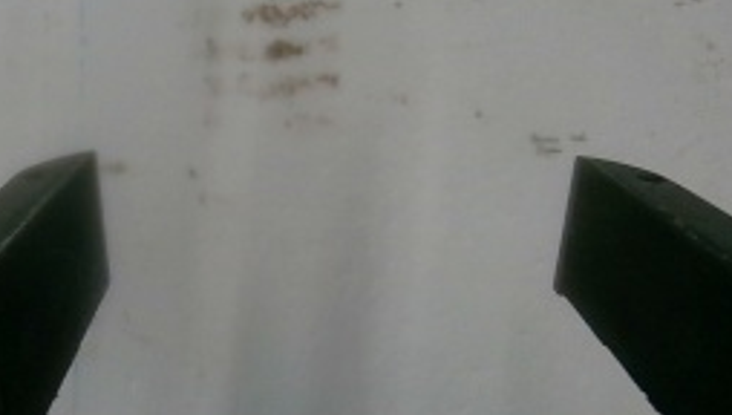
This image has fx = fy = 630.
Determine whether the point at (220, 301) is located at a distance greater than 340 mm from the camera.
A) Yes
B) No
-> B
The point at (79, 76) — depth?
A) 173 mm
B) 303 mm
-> A
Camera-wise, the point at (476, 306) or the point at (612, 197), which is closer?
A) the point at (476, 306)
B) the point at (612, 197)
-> B
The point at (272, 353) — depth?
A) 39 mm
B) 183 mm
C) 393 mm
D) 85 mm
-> B
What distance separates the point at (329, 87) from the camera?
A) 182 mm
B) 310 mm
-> A
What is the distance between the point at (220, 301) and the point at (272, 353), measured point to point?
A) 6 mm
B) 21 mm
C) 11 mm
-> B
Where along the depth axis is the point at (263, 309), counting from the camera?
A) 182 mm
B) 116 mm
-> A
